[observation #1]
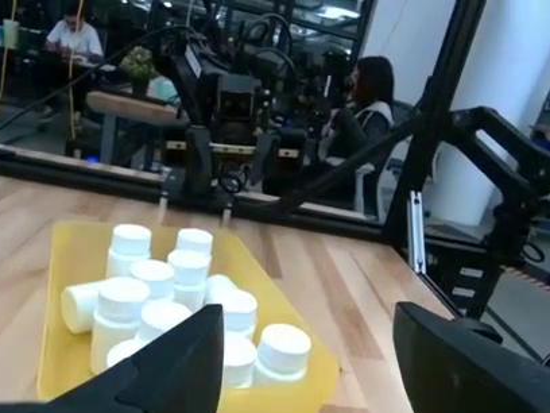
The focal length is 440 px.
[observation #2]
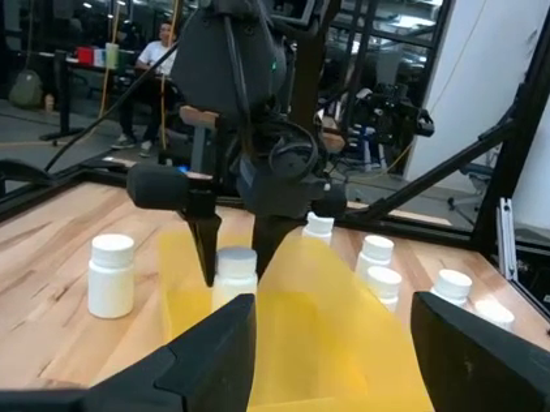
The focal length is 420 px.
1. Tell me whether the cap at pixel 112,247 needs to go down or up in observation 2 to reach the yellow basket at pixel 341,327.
Down
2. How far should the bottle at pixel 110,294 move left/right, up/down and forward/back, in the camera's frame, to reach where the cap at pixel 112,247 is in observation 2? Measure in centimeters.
0.7 cm to the right, then 4.2 cm up, then 1.1 cm back
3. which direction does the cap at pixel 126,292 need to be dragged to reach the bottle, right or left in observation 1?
Right
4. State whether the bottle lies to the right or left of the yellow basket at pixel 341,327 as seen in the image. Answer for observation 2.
Left
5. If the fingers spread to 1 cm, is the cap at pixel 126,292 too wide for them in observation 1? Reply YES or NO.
YES
